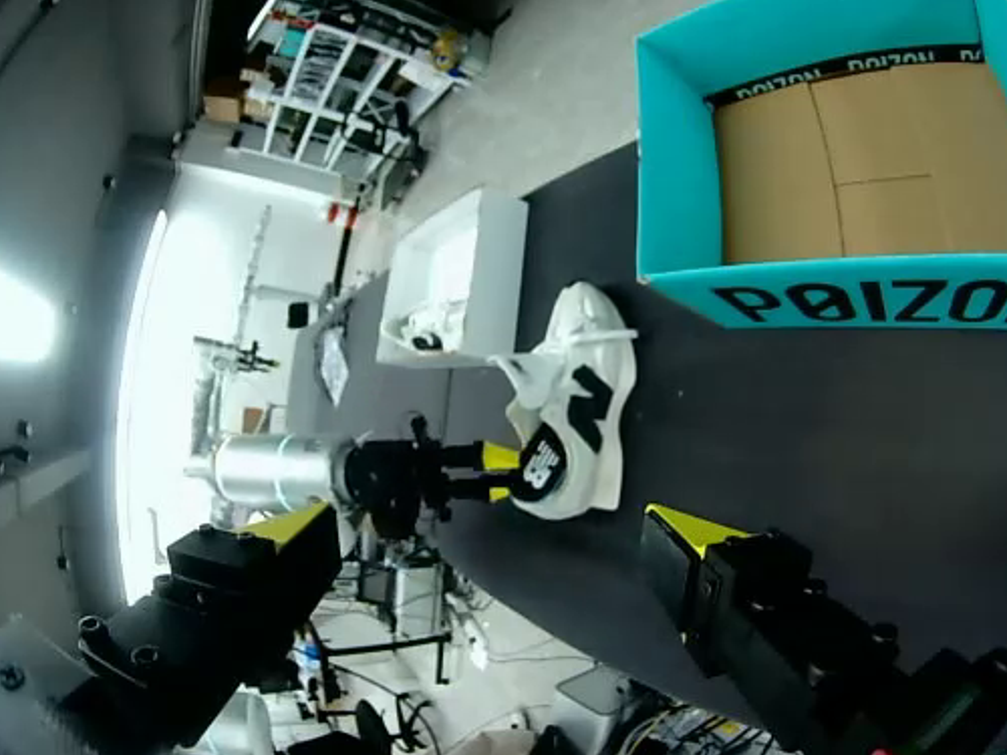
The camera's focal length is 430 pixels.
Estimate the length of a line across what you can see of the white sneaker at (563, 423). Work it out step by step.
Real span ~ 27.5 cm
Opposite edges: (563, 290), (563, 518)
Span in the image = 518 - 290 = 228 px
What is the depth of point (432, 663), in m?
2.129
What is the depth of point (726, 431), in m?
0.379
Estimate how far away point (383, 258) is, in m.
3.896
